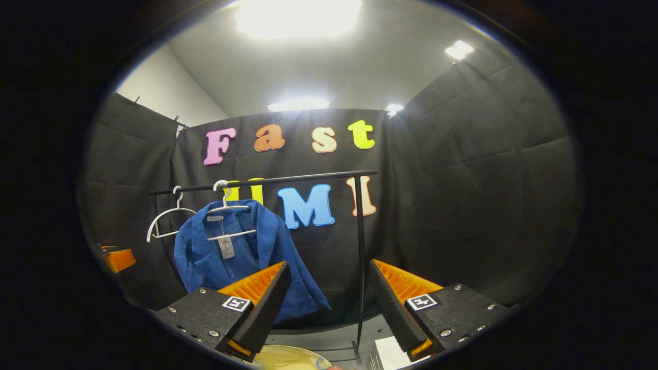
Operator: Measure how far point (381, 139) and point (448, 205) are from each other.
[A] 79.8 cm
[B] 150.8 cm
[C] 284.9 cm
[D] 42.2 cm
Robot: A
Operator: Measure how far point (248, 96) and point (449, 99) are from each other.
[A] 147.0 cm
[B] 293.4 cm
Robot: B
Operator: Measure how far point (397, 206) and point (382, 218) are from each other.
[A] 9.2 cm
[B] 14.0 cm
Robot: B
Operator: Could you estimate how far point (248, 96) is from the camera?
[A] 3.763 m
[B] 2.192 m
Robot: B
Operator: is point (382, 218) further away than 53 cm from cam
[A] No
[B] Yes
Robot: B
